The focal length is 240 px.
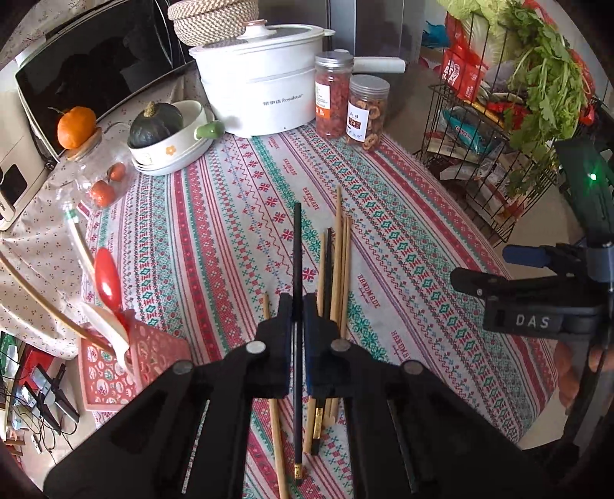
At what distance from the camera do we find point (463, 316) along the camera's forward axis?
0.664 ft

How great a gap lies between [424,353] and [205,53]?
0.47 m

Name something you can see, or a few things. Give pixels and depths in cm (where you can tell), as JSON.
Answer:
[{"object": "black chopstick", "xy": [296, 246]}, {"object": "red perforated holder", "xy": [154, 353], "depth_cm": 14.5}, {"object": "dark squash", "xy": [155, 123], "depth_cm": 28.9}, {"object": "red spoon", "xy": [108, 280], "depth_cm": 10.3}, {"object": "white pot", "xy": [265, 81], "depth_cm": 28.2}]

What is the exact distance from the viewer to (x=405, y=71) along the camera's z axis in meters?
0.38

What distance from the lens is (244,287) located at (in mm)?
248

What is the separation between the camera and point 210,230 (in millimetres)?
289

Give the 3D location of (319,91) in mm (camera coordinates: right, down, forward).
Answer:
(35, -228, 307)

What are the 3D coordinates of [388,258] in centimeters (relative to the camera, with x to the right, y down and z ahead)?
(10.4, 2.0, 25.3)

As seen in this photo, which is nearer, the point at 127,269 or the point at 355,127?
the point at 127,269

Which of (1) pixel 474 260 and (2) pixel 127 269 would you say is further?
(2) pixel 127 269

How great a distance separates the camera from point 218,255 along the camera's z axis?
0.27 meters

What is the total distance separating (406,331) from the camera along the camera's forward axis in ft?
0.68

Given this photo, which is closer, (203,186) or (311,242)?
(311,242)

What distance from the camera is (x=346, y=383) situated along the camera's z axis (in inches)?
2.68

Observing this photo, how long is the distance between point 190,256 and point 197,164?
0.18 meters

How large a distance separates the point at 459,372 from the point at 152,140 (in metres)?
0.50

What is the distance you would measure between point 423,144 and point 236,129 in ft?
1.33

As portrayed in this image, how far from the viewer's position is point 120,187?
0.35 metres
